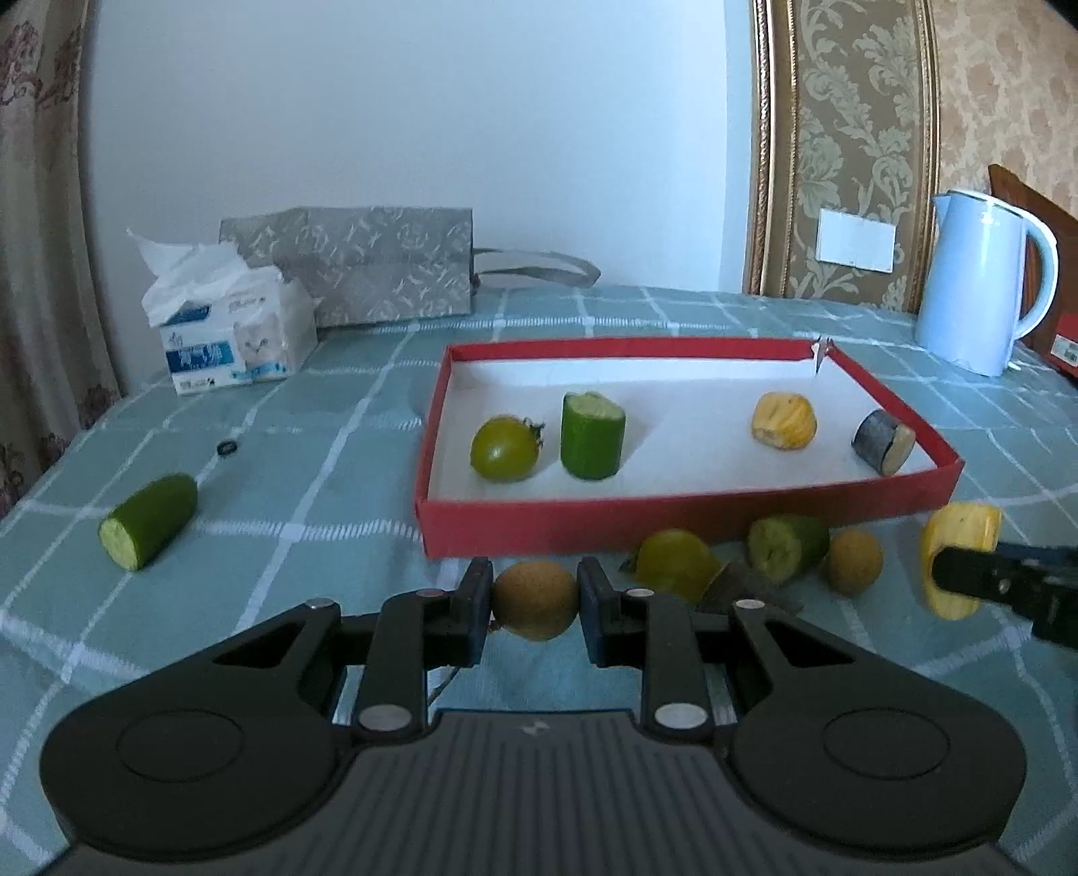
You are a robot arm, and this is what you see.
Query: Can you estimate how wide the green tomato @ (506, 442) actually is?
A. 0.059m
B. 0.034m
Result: B.
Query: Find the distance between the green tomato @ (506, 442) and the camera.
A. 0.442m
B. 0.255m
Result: B.
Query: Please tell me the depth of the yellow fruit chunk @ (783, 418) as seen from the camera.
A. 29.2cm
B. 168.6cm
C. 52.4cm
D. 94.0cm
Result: A.
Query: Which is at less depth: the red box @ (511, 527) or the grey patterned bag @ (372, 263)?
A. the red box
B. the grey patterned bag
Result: A.
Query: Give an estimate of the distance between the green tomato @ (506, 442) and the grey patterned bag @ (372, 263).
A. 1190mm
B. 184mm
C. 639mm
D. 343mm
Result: D.
